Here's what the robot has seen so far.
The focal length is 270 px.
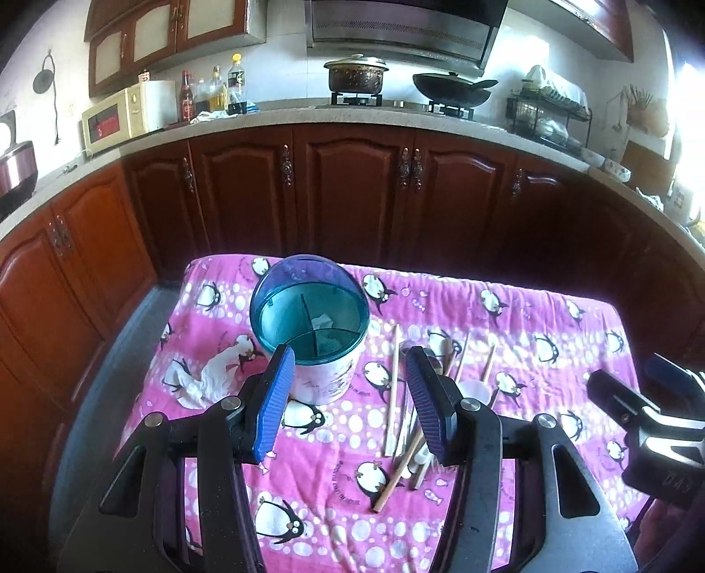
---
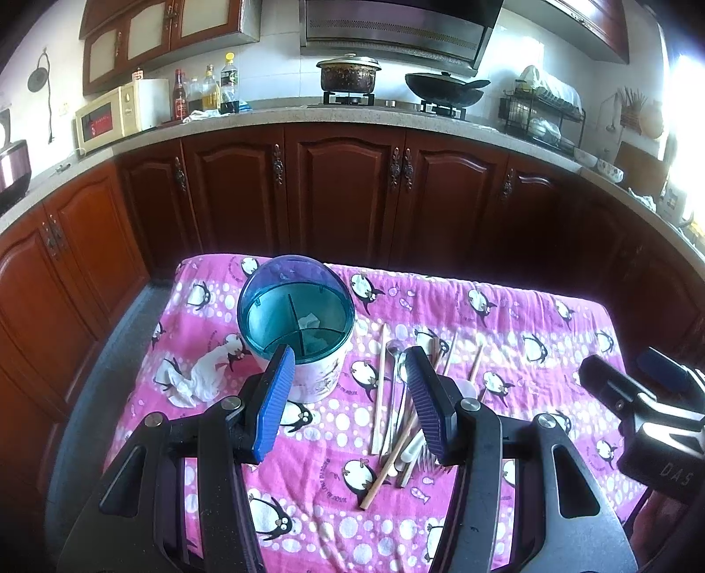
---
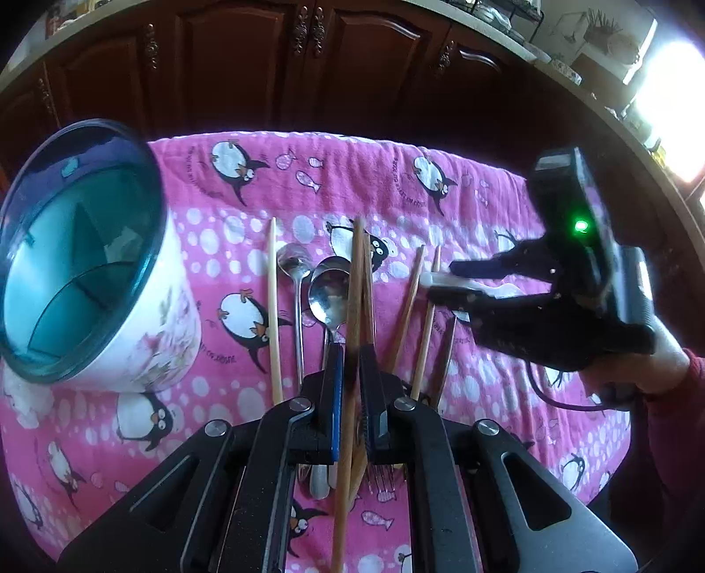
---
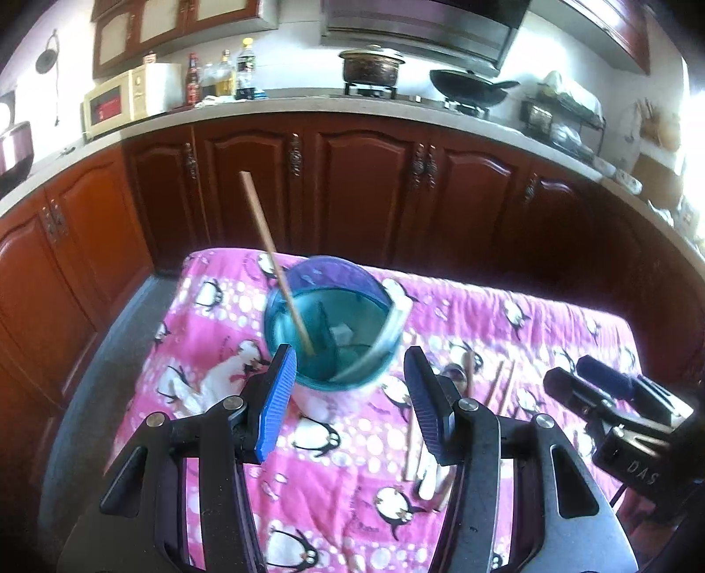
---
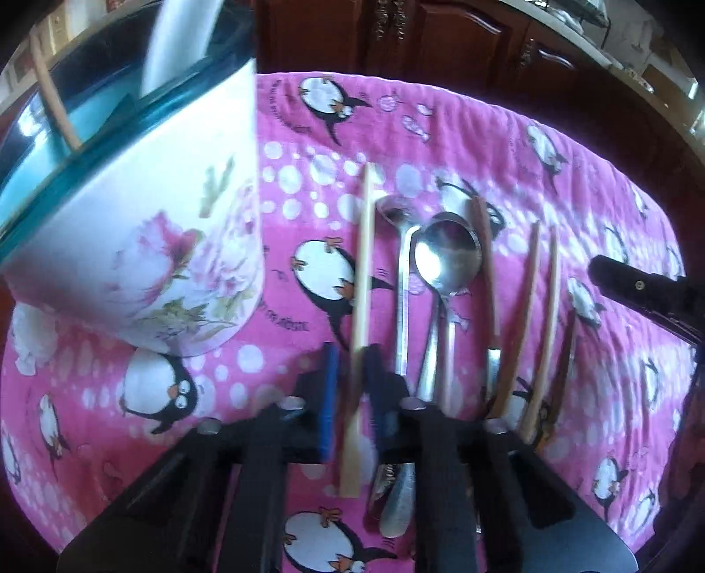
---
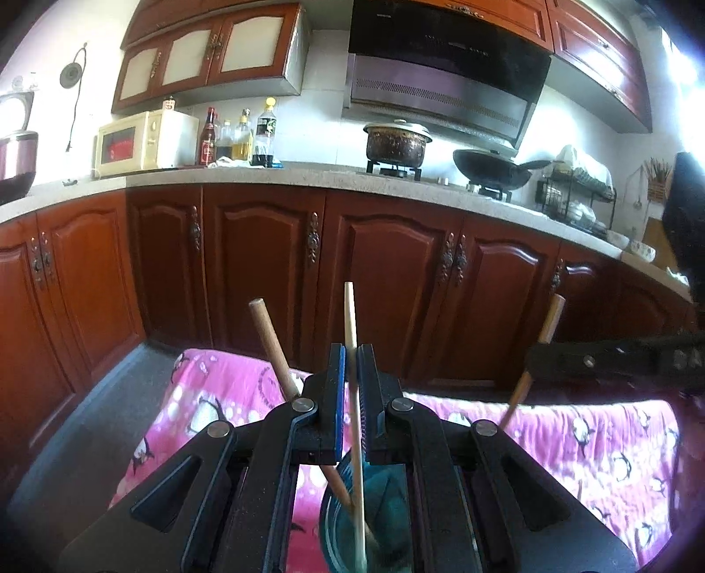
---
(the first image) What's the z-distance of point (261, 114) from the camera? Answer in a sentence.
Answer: Its depth is about 27.9 inches.
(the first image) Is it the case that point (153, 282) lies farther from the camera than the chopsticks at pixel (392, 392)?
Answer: Yes
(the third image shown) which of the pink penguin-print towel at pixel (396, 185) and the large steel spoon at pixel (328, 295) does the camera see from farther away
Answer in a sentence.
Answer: The pink penguin-print towel lies farther out.
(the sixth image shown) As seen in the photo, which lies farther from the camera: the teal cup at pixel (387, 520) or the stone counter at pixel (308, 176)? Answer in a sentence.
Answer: The stone counter is farther.
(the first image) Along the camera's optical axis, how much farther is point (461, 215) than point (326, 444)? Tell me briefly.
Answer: About 26.1 inches.
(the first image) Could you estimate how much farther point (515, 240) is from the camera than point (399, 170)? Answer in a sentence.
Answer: It's 5.0 inches deeper.
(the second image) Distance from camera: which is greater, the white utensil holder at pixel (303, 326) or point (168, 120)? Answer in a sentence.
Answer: My answer is point (168, 120).
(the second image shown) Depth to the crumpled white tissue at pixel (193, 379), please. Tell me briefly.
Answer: Maybe 11.2 inches.
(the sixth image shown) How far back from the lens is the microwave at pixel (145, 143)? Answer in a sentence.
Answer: I'd estimate 31.8 inches.
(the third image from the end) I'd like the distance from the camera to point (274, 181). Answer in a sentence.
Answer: I'd estimate 33.4 inches.
